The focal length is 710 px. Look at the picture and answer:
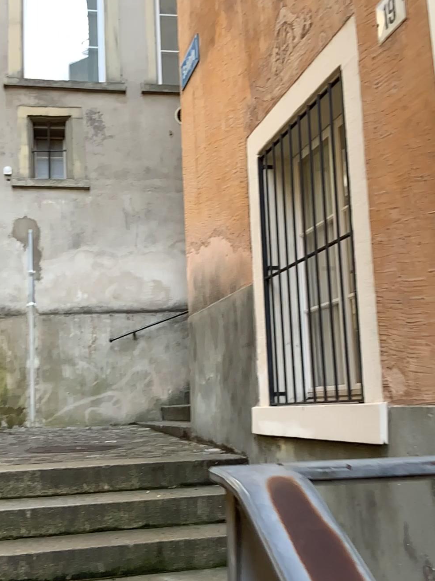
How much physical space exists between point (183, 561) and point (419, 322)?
5.62 feet

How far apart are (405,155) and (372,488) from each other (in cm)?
129

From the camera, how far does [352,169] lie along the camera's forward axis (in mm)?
2998

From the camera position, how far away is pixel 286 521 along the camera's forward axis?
46cm

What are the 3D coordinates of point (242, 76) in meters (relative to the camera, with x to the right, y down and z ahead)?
(0.15, -1.25, 4.22)

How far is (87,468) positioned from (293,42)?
2497 millimetres

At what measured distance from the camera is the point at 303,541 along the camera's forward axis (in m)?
0.44

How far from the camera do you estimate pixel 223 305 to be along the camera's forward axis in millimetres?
4656

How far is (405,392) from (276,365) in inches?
54.6

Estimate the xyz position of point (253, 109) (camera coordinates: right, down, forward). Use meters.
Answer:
(0.20, -1.02, 4.07)

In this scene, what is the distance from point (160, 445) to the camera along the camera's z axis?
4.33 metres

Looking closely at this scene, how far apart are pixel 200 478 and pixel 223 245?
1.54m

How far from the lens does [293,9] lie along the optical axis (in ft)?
11.8

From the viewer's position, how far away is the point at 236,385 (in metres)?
4.29

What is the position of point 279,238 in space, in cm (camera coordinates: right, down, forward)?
(36, -29, 413)

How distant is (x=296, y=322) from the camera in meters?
3.93

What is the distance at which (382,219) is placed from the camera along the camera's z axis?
2737mm
